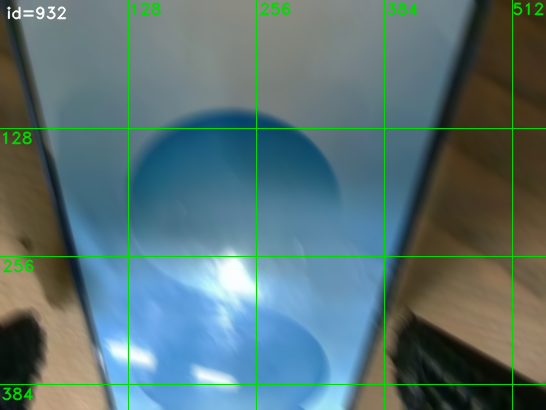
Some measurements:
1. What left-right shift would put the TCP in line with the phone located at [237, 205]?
Right by 5 mm
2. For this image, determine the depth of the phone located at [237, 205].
78 mm
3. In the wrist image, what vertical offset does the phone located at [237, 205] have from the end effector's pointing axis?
Up by 38 mm
